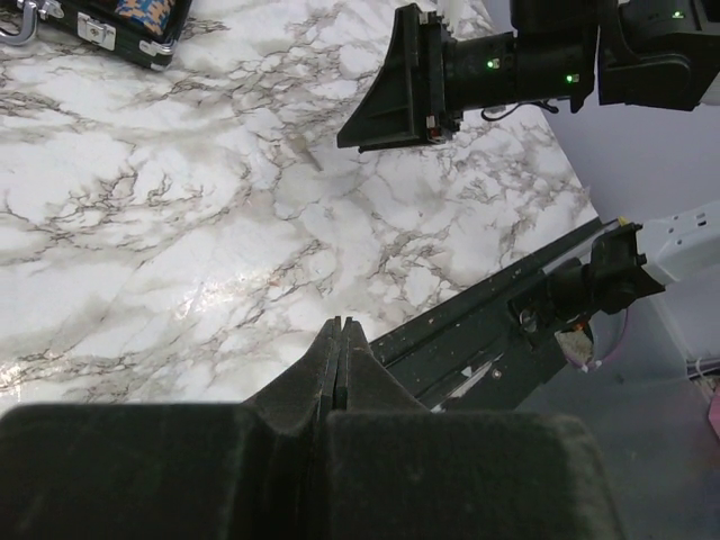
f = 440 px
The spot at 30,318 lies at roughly 12.1 inches from the camera.
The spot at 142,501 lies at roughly 1.2 inches from the camera.
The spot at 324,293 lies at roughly 17.2 inches from the camera.
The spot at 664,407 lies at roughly 27.3 inches from the camera.
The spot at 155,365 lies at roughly 13.3 inches from the camera.
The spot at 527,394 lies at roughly 21.2 inches from the camera.
